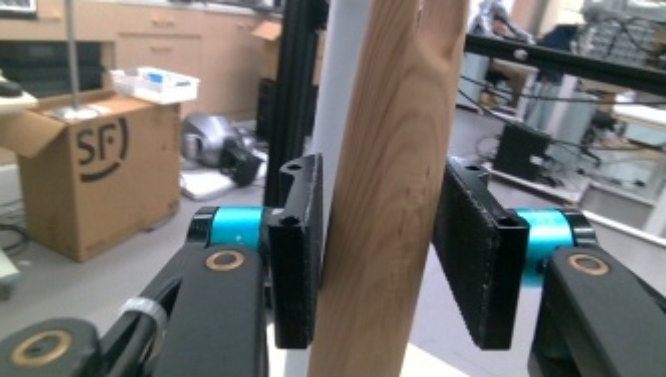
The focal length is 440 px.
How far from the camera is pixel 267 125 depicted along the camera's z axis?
9.778ft

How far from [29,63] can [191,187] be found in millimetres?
962

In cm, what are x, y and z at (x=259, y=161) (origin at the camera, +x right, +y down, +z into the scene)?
(-38.8, -14.6, 232.1)

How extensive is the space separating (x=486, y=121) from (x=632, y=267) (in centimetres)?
269.2

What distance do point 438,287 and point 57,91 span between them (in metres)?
2.071

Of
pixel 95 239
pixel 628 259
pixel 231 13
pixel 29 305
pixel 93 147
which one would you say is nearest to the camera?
pixel 29 305

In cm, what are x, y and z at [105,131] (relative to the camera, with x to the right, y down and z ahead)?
(-78.5, -19.8, 150.2)

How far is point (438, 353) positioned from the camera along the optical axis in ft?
4.598

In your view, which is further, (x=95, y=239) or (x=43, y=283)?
(x=95, y=239)

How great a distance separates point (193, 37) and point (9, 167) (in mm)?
1245

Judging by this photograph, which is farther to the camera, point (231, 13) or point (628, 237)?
point (231, 13)

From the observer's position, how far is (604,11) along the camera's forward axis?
2.354 m

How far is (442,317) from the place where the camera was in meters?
1.572

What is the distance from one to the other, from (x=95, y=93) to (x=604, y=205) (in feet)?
10.011

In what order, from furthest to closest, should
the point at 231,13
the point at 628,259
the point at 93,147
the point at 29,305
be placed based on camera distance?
the point at 231,13
the point at 628,259
the point at 93,147
the point at 29,305

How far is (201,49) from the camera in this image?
277.8 cm

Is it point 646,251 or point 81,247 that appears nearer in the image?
point 81,247

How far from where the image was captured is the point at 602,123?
3349mm

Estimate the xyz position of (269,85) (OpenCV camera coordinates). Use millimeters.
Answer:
(-435, -715, 2995)

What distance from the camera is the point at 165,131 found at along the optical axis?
1.770m

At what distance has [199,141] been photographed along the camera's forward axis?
2.315 metres

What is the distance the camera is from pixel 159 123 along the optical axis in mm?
1726

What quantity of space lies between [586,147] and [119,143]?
9.625ft
